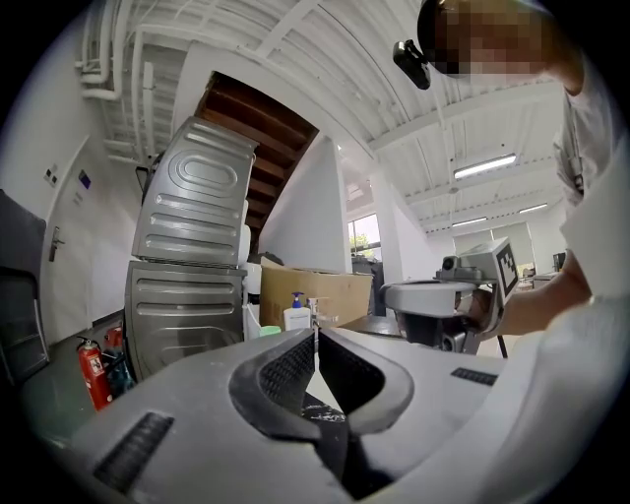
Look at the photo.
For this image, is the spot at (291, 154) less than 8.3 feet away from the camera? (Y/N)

Y.

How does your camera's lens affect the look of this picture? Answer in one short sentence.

The wide fisheye lens bends straight lines and leaves the corners dark.

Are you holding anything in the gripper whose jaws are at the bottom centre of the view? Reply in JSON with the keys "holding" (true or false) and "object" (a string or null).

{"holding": false, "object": null}

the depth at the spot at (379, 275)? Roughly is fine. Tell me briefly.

Looks like 6 feet.

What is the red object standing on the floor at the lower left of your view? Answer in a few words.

A fire extinguisher

